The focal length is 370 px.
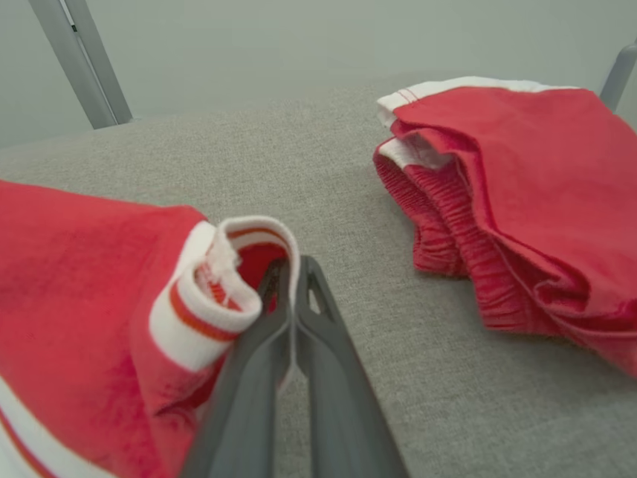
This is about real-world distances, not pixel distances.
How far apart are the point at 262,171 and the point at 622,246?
0.18 metres

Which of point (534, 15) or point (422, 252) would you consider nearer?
point (422, 252)

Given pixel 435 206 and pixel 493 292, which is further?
pixel 435 206

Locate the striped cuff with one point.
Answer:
(220, 292)

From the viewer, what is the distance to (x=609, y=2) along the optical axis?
65.6 cm

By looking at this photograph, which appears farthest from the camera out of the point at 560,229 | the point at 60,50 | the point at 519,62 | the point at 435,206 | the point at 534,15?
the point at 519,62

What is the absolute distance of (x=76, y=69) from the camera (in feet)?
1.74

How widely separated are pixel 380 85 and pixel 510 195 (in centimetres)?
26.3

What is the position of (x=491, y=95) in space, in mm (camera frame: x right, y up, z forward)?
(86, 71, 191)

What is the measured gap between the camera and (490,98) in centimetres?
18.7

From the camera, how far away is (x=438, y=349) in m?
0.15

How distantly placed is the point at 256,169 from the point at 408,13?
0.51m

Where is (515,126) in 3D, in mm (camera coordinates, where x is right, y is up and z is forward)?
(87, 50, 172)

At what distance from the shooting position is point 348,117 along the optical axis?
11.86 inches

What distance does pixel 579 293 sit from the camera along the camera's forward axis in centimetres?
11.2

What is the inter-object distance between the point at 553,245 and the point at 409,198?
0.07m

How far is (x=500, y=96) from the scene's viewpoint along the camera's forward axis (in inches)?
7.67

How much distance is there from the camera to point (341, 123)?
0.967 ft
